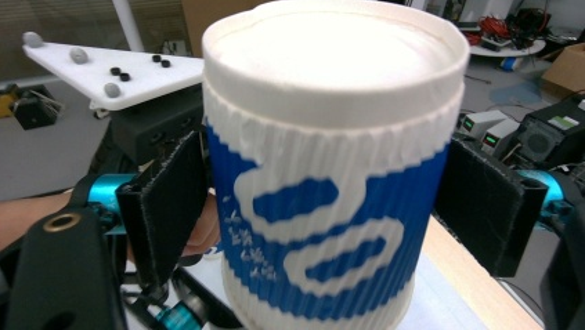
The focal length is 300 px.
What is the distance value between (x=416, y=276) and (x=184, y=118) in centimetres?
38.3

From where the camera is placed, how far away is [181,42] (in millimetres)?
2218

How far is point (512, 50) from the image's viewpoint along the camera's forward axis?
2292 mm

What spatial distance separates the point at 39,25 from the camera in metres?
2.057

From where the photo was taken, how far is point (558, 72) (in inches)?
77.70

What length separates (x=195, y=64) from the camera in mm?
163

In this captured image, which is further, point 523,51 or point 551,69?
point 523,51

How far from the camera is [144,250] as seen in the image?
7.4cm

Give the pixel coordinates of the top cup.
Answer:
(324,180)

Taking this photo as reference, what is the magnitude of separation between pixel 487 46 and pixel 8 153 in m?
3.231

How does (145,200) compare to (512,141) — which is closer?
(145,200)

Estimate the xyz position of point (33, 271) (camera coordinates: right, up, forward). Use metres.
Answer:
(-0.043, -0.018, 0.050)

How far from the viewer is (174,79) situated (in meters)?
0.151

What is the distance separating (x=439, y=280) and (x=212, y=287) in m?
0.308

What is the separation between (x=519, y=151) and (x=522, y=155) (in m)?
0.021

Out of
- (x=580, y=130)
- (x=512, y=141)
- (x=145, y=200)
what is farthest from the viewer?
(x=512, y=141)

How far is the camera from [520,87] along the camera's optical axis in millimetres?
2128

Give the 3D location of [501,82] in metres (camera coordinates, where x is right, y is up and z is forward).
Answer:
(1.542, 0.613, 2.203)
